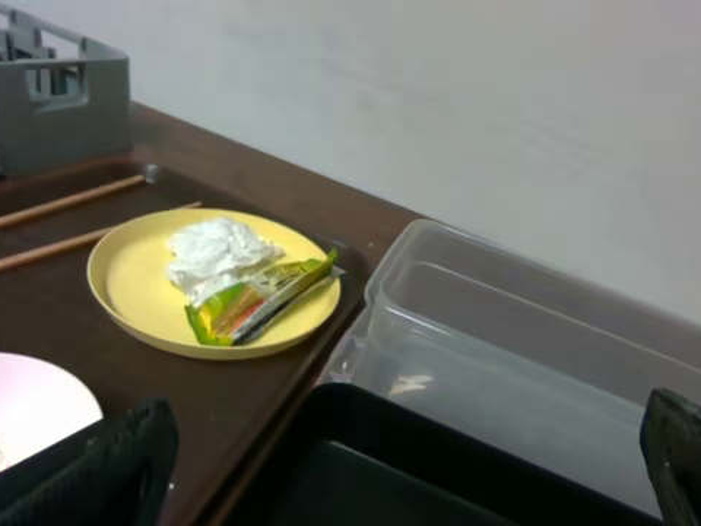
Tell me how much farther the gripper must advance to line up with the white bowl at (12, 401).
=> 9.9 centimeters.
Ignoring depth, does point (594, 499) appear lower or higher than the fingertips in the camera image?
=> Lower.
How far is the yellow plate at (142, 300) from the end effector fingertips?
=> 30.6 centimeters.
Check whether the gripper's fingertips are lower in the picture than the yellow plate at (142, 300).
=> Yes.
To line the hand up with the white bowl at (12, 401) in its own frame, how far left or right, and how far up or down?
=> Left by 18.1 centimeters / down by 8.0 centimeters.
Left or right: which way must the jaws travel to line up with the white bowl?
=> Left.
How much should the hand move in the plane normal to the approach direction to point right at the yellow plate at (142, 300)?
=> Left by 18.6 centimeters / down by 9.5 centimeters.
